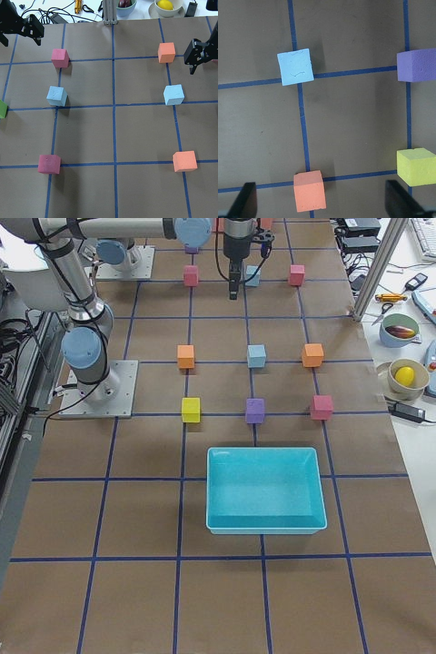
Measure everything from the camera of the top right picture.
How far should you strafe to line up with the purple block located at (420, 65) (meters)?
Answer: right: 0.204 m
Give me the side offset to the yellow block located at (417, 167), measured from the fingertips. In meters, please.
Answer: right: 0.219 m
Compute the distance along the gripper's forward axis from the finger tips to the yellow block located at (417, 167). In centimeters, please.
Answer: 26.4 cm
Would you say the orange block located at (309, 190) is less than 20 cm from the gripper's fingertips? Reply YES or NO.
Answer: NO
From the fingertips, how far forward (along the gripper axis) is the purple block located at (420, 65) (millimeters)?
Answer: 249 mm
